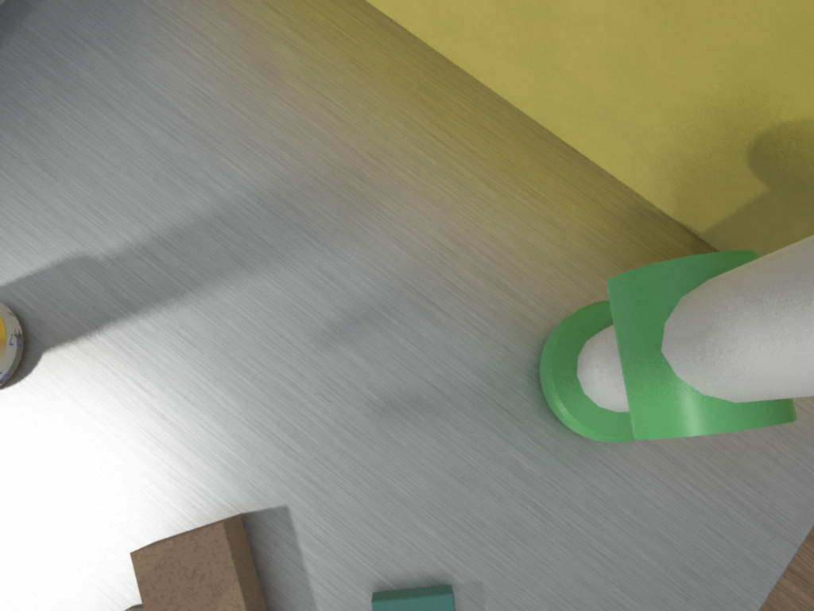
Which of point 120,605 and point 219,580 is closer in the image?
point 219,580

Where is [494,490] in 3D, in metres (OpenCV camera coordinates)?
(0.072, 0.151, 0.596)

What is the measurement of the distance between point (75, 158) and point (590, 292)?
1.525 feet

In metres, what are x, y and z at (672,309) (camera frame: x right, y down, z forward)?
(0.142, 0.002, 0.391)

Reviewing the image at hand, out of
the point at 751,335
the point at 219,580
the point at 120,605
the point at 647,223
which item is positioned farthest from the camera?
the point at 647,223

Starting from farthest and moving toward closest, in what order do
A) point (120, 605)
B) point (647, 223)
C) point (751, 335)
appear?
point (647, 223) → point (120, 605) → point (751, 335)

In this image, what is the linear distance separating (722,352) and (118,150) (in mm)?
530

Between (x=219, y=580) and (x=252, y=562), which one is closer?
(x=219, y=580)

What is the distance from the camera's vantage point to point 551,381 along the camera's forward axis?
1.895 feet

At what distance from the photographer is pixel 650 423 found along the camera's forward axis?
400 millimetres

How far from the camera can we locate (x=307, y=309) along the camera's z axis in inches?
24.44

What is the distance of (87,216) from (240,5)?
0.773 ft

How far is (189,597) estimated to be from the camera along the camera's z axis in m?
0.529

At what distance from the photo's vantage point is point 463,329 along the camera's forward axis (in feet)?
2.028

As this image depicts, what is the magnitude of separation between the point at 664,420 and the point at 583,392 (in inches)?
7.17

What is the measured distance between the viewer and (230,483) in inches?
23.49

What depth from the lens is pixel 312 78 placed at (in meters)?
0.656

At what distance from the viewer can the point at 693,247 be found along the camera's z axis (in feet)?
2.068

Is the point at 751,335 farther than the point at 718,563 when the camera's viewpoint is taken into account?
No

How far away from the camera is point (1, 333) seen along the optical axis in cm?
58.3

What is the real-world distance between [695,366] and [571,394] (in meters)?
0.214

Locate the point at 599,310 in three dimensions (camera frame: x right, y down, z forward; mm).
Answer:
(155, 4, 586)

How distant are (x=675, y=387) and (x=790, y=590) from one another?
1280mm
